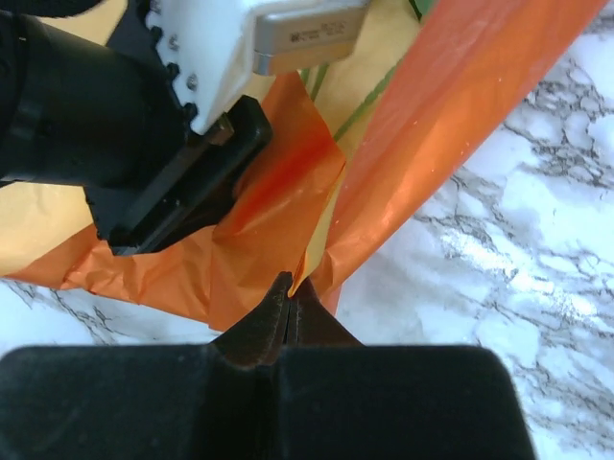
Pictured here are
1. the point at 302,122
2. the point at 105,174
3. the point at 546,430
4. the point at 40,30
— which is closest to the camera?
the point at 40,30

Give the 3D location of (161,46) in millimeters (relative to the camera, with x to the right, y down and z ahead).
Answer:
(-57, -72, 144)

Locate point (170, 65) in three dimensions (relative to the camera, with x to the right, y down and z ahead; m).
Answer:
(-0.052, -0.062, 0.140)

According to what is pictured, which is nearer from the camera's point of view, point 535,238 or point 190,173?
point 190,173

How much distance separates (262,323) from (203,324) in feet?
0.672

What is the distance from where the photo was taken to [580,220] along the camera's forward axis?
241 mm

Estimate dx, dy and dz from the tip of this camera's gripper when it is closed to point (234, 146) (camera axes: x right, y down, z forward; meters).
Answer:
(-0.025, -0.055, 0.006)

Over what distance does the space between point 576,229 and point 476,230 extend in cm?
6.2

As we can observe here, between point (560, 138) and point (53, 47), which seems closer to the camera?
point (53, 47)

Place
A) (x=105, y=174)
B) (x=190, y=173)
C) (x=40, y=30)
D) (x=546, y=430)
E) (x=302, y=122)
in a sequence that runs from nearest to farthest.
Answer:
(x=40, y=30)
(x=105, y=174)
(x=190, y=173)
(x=302, y=122)
(x=546, y=430)

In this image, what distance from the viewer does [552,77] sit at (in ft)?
0.790

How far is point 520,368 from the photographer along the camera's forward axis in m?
0.250

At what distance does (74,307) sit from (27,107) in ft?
0.760

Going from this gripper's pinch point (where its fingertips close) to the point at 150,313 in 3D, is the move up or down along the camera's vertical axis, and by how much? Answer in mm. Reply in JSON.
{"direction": "down", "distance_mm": 43}

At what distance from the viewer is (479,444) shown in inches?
1.13

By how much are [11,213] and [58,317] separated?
0.088 metres

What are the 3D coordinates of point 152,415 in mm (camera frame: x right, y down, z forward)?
(-13, 15, 30)

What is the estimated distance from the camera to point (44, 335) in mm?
301

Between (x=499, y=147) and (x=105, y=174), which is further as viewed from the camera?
(x=499, y=147)

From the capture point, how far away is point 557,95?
24.0 centimetres

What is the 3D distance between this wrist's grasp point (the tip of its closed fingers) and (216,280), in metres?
0.107

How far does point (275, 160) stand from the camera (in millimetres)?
230

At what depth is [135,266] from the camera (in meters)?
0.273

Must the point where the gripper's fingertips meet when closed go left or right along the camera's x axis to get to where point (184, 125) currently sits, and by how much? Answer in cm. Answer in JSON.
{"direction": "left", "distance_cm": 4.0}

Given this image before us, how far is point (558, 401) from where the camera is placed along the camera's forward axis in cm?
24.7

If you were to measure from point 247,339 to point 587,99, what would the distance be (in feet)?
0.885

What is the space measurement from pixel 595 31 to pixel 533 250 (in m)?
0.144
